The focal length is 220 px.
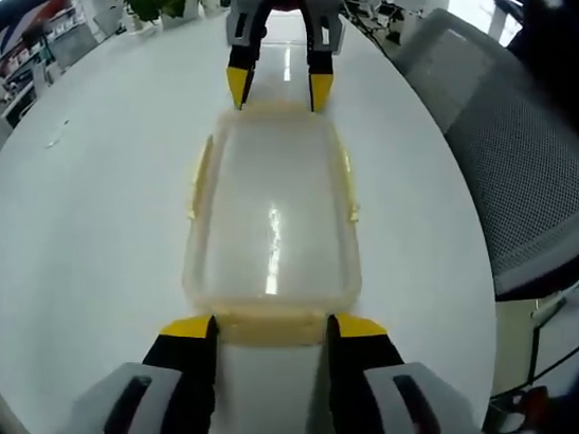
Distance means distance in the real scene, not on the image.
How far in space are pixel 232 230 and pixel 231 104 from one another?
150 mm

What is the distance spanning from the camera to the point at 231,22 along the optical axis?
0.452 ft

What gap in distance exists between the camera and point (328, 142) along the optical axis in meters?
0.19

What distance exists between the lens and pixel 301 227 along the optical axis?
0.497ft

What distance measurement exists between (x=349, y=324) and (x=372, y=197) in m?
0.10

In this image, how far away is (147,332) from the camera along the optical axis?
111 millimetres

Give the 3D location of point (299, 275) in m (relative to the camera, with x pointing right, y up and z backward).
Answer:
(0.006, -0.036, -0.136)

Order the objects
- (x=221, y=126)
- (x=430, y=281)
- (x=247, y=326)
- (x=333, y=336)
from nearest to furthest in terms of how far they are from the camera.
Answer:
(x=333, y=336) → (x=247, y=326) → (x=430, y=281) → (x=221, y=126)

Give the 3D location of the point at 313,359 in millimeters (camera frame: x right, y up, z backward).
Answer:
(15, -84, -112)

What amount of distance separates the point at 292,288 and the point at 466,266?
14.4cm

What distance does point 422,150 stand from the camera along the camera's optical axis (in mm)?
196

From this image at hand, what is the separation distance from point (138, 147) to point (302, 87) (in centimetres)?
19.9

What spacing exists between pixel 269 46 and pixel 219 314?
41.4 centimetres

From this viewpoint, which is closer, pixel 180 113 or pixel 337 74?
pixel 180 113

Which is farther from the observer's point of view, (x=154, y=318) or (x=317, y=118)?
(x=317, y=118)

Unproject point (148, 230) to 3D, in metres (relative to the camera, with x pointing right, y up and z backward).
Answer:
(-0.106, -0.011, -0.146)

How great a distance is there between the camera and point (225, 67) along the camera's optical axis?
267 mm

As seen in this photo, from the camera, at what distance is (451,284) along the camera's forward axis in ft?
0.44

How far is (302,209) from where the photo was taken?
158 millimetres

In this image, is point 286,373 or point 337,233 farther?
point 337,233

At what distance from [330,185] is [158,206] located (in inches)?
5.37

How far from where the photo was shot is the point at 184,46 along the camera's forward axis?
13.45 inches

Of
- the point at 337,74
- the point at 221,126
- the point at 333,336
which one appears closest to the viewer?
the point at 333,336
